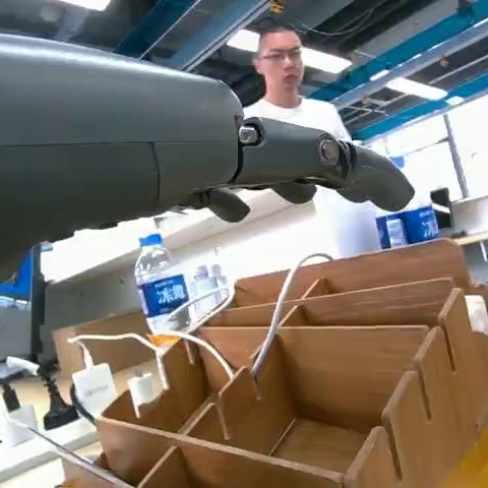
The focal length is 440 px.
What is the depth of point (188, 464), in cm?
19.7
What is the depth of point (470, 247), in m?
2.653
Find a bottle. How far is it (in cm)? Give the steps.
Position in the image: (162, 289)
Edge pixels: (139, 290), (183, 278)
Size in pixels = √((183 - 139)² + (290 - 278)²) = 46 px
True size ≈ 6.0 cm
Distance from the camera = focal length × true size / size in pixels = 440 × 6.0 / 46 = 57.4 cm
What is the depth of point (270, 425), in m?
0.236
